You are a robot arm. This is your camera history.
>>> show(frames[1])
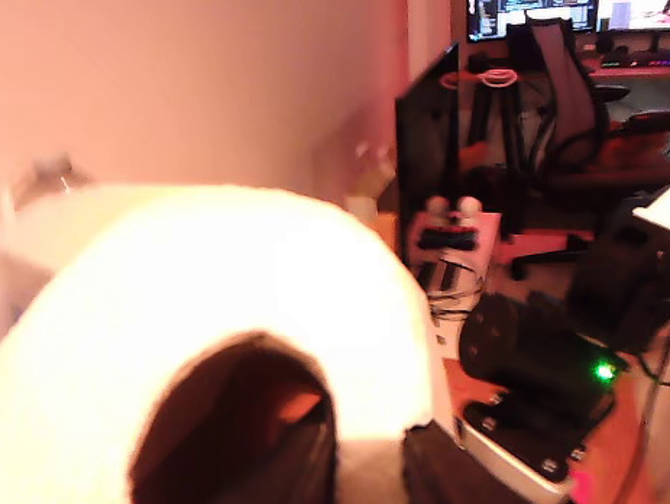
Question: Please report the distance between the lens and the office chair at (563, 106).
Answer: Approx. 2.07 m

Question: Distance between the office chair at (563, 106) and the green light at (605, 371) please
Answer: Approx. 1.78 m

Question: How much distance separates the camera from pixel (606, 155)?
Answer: Approx. 1.99 m

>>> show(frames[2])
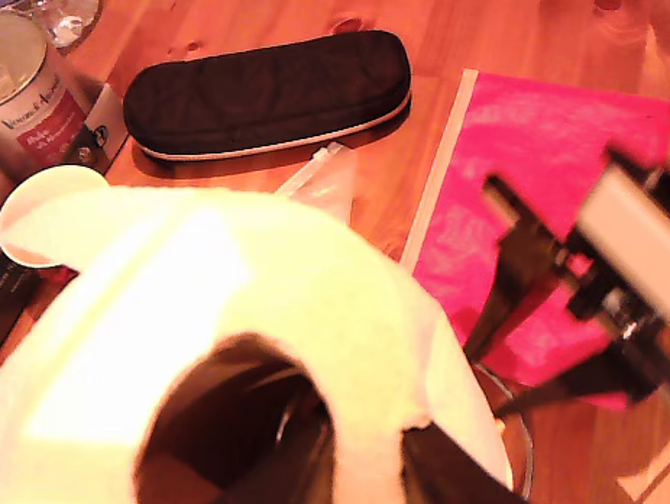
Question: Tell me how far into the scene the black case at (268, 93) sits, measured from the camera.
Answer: Approx. 0.53 m

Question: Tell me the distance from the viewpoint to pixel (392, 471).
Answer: Approx. 0.10 m

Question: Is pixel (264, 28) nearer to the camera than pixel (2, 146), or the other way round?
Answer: Pixel (2, 146)

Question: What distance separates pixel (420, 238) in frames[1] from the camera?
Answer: Approx. 1.96 m

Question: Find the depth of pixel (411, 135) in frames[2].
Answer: Approx. 0.55 m

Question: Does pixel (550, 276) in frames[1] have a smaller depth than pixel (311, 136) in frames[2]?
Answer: No

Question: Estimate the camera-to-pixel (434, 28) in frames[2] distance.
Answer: Approx. 0.60 m

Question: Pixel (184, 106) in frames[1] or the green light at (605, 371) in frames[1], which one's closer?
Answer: The green light at (605, 371) in frames[1]

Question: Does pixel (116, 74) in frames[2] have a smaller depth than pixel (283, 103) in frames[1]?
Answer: Yes

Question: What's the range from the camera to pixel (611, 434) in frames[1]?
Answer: Approx. 0.74 m

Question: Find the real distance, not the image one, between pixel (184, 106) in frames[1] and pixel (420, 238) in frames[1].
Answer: Approx. 1.05 m

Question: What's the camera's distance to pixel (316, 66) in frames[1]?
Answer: Approx. 1.56 m

